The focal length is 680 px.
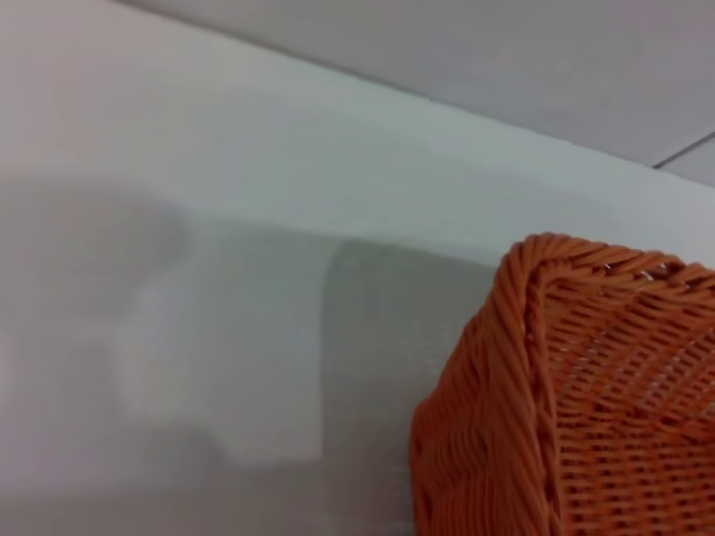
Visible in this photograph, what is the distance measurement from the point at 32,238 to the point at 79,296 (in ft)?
0.091

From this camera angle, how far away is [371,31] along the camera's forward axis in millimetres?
341

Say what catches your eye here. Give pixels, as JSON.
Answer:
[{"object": "orange basket", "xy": [581, 390]}]

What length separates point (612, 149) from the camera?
1.470 ft

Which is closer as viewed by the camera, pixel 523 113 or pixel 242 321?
pixel 242 321

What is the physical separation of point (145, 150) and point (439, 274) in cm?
15.1

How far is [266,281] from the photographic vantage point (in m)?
0.293

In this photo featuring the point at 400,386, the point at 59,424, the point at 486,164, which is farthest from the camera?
the point at 486,164

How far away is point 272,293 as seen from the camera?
0.292 metres

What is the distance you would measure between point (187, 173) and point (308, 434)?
0.123 meters

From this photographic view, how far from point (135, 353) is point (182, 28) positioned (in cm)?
16.2

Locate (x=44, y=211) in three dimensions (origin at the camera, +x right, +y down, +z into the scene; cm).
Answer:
(-11.6, -2.2, 25.9)

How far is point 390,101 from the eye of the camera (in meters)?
0.375

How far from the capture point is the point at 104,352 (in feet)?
0.820

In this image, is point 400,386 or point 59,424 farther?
point 400,386

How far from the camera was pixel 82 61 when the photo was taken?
0.292m

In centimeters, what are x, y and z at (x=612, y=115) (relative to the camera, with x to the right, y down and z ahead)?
(15.9, -9.4, 41.6)

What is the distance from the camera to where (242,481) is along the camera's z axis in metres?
0.255
